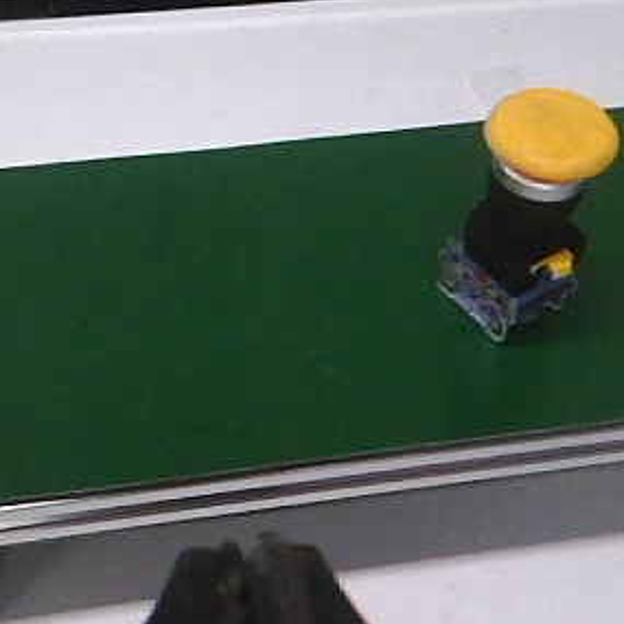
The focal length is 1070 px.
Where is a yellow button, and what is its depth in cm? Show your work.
Location: (548, 134)
Edges: (489, 119), (616, 151)
Size in pixels = sqrt((616 - 489)**2 + (151 - 119)**2) = 131 px
Actual size ~ 3.7 cm
Distance = focal length * actual size / size in pixels = 1070 * 3.7 / 131 = 30.2 cm
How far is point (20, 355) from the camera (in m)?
0.349
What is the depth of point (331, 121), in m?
0.535
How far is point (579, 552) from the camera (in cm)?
38.8
